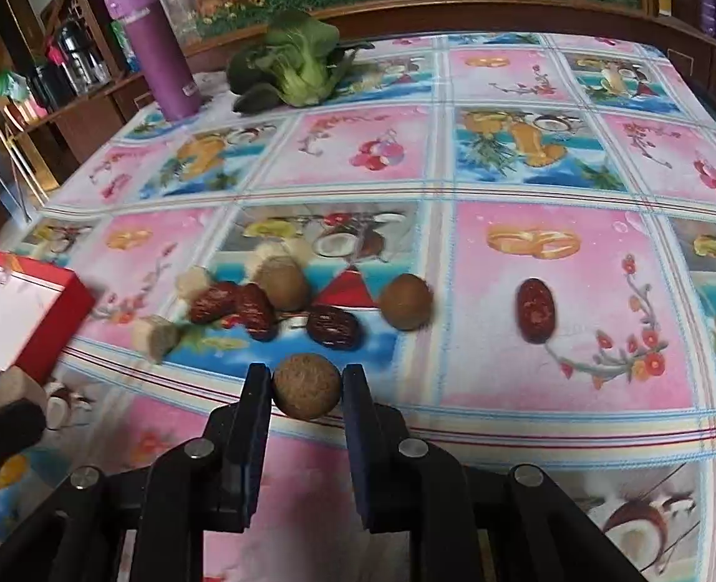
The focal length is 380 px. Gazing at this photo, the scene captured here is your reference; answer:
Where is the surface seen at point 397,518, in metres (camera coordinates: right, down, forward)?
(0.010, 0.047, 0.070)

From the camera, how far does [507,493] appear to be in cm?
6.9

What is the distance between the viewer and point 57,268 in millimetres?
205

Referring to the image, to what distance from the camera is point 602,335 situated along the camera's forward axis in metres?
0.148

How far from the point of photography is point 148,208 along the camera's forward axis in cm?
28.8

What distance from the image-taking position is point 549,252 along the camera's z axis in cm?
18.4

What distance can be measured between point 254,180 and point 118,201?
0.155 metres

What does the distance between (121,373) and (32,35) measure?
90.60 inches

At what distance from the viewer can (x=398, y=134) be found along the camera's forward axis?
0.287m

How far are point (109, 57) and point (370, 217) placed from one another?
1.571m

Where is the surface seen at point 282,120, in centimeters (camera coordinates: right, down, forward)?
(-7.2, -17.1, 35.1)

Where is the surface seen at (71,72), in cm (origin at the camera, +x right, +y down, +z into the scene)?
(-123.7, -97.5, 113.8)

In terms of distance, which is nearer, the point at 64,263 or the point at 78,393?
the point at 78,393

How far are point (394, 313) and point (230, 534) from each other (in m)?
0.111

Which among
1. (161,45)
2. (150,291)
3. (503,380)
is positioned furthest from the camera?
(161,45)

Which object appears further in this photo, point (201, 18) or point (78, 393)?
point (201, 18)

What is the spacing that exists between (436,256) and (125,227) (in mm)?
251

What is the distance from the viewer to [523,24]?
86.3 cm

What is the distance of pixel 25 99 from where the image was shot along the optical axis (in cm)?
109.8

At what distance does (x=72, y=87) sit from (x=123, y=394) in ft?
5.815

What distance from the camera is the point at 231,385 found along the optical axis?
0.164 metres

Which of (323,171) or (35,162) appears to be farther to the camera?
(35,162)

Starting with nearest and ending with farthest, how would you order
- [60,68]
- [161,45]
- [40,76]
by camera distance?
[161,45], [40,76], [60,68]
